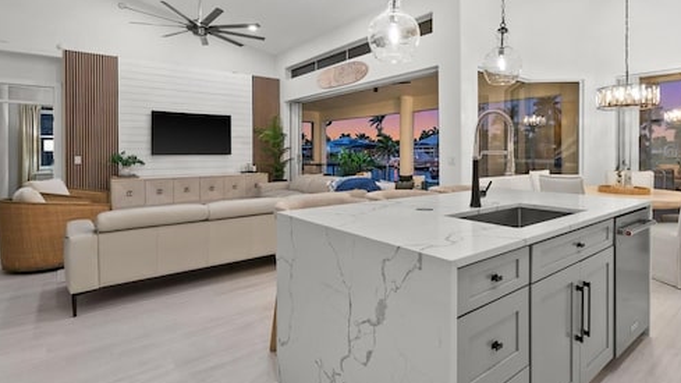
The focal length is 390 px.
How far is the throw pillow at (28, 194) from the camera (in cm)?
380.7
